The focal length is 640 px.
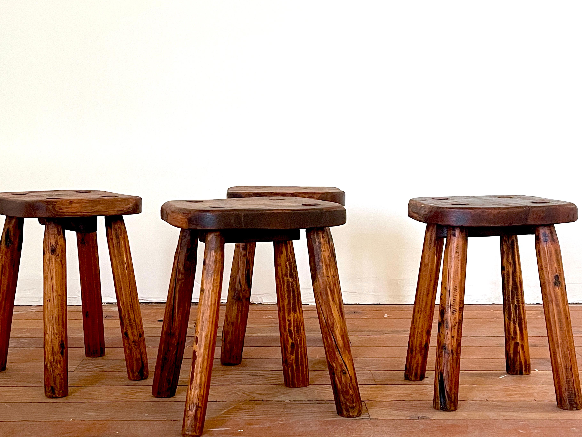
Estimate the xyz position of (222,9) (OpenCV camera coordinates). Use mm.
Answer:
(-265, -804, 2449)

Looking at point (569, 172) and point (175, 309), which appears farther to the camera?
point (569, 172)

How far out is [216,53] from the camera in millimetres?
2460

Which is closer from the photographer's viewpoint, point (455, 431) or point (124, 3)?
point (455, 431)

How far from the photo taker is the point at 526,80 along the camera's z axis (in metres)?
2.47

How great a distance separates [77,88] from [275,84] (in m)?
0.77

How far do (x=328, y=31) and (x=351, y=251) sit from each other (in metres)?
0.86

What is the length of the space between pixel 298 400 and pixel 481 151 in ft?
4.69

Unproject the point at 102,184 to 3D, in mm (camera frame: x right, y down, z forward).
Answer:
(-739, -135, 2498)

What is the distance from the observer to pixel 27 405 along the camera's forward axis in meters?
1.43

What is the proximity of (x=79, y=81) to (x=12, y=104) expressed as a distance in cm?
28

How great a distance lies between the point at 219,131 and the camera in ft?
8.16

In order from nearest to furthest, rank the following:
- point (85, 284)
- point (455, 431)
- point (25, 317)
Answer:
point (455, 431) < point (85, 284) < point (25, 317)

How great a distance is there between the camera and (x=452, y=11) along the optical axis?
2.45 meters

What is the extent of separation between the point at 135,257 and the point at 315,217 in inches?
55.4

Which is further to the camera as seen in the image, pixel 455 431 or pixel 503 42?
pixel 503 42

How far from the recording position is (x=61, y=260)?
1.51 m

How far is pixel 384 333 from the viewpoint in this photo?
6.81ft

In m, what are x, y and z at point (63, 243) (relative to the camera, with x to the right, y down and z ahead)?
(-0.54, 0.06, 1.52)

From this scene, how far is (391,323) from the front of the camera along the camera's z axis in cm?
223

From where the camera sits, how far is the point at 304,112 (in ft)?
8.14

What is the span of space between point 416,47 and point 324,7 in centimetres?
39

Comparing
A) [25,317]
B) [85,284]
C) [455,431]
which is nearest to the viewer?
[455,431]
